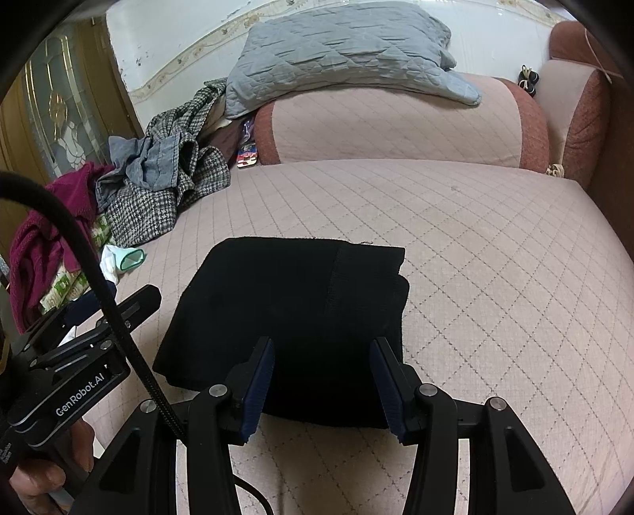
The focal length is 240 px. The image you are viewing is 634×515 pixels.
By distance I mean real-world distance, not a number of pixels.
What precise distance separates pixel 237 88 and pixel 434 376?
761 mm

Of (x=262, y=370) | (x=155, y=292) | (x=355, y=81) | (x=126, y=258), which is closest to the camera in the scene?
(x=262, y=370)

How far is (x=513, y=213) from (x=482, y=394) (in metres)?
0.274

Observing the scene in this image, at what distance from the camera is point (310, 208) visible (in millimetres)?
372

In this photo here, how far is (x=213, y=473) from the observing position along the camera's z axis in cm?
4.2

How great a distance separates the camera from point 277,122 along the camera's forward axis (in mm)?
543

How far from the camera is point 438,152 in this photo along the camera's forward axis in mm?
444

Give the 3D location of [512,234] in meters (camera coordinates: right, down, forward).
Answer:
(0.252, -0.061, 0.239)

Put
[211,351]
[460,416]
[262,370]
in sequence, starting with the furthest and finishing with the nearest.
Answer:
[211,351], [262,370], [460,416]

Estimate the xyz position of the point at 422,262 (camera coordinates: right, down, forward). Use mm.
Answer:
(114, -21, 249)

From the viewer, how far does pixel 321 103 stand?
0.481 meters

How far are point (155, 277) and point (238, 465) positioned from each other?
12.70 inches

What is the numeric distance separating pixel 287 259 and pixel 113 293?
0.535 ft

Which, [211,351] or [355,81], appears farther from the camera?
[355,81]

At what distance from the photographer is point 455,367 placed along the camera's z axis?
0.165m

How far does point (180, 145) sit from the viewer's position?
44.7 cm

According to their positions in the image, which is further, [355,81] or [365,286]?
[355,81]

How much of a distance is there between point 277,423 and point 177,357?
0.097 metres

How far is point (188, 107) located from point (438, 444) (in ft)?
2.627

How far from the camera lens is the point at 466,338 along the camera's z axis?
179mm

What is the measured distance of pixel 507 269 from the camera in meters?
0.210

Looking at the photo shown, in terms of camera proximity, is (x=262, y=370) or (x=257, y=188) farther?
(x=257, y=188)

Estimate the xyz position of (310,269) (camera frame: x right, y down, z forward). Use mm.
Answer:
(-6, -9, 195)
